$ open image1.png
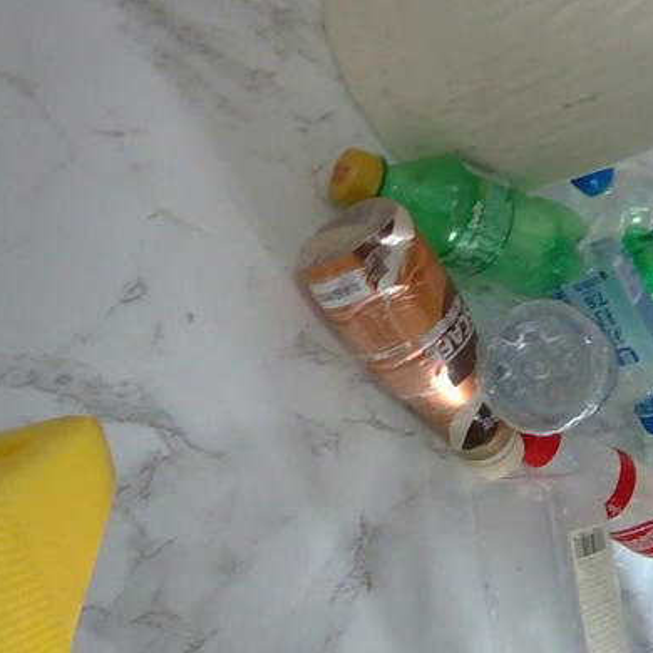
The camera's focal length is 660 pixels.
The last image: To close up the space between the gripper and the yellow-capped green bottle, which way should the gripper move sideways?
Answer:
right
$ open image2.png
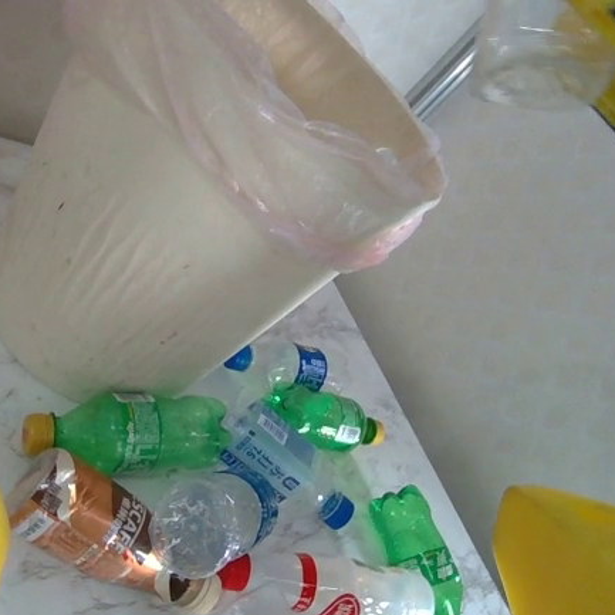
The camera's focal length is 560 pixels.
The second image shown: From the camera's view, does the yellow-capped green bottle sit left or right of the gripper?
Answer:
left
